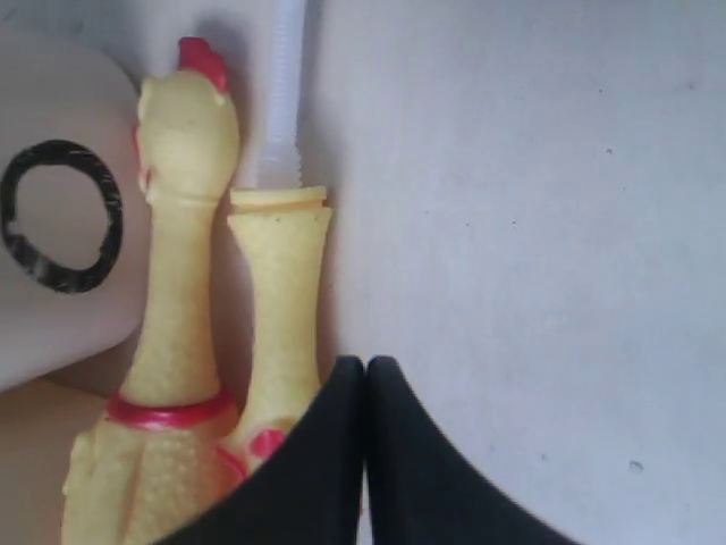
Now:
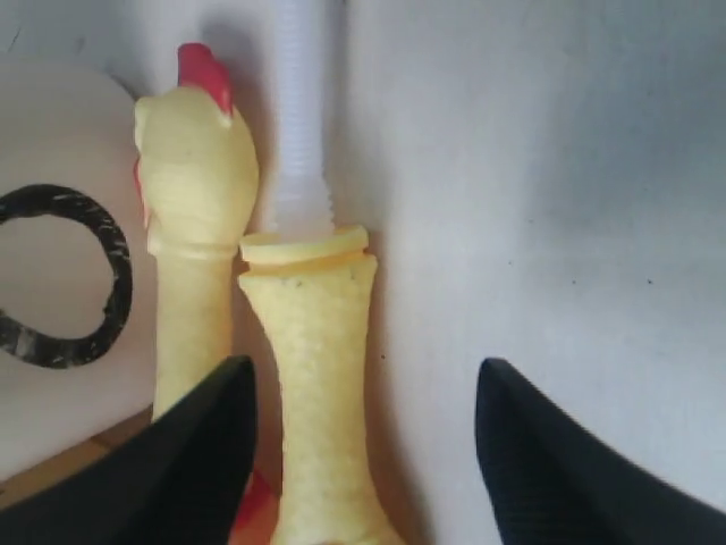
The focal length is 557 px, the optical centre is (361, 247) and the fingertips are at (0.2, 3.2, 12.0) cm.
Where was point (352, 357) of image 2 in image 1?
[310, 277]
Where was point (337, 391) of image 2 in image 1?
[298, 301]
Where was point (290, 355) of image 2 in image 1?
[265, 274]
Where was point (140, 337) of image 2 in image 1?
[126, 275]
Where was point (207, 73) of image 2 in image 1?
[206, 61]
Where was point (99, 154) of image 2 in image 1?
[103, 121]
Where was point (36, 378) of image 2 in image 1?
[47, 298]
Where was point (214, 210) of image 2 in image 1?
[205, 169]
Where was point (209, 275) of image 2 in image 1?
[196, 219]
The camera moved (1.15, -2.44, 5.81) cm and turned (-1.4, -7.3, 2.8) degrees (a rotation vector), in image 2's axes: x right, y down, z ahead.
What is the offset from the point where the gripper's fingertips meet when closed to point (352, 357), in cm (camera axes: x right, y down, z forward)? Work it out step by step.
Match in image 1: (310, 277)
Lens distortion: small
With the camera's turn undone = (310, 277) rotated by (1.4, 7.3, -2.8) degrees = (382, 264)
Disparity in y = 264 − 357 = -93 px
Pixels from centre = 264 − 247 = 17 px
Depth = (focal length × move down − pixels from centre × move ahead) / disparity = (557 × (-2.44) − 17 × 5.81) / (-93) = (-1359.08 − 98.77) / (-93) = -1457.85 / (-93) = 15.7 cm
Right of the camera = (x − centre x) × depth / focal length = (352 − 361) × 15.7 / 557 = -0.3 cm
Down from the camera = (y − centre y) × depth / focal length = (357 − 247) × 15.7 / 557 = 3.1 cm
From the fingertips = (right, down, depth) − fingertips = (-0.3, 3.1, 15.7) − (0.2, 3.2, 12.0) = (-0.5, -0.1, 3.7) cm
Would the fingertips close on that exact spot? no
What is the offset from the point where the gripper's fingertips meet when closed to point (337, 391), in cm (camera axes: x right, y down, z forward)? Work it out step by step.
Match in image 1: (298, 301)
Lens distortion: small
With the camera's turn undone = (298, 301) rotated by (1.4, 7.3, -2.8) degrees = (372, 288)
Disparity in y = 288 − 391 = -103 px
Pixels from centre = 288 − 247 = 41 px
Depth = (focal length × move down − pixels from centre × move ahead) / disparity = (557 × (-2.44) − 41 × 5.81) / (-103) = (-1359.08 − 238.21) / (-103) = -1597.29 / (-103) = 15.5 cm
Right of the camera = (x − centre x) × depth / focal length = (337 − 361) × 15.5 / 557 = -0.7 cm
Down from the camera = (y − centre y) × depth / focal length = (391 − 247) × 15.5 / 557 = 4.0 cm
From the fingertips = (right, down, depth) − fingertips = (-0.7, 4.0, 15.5) − (0.2, 3.2, 12.0) = (-0.9, 0.8, 3.5) cm
Would the fingertips close on that exact spot? no
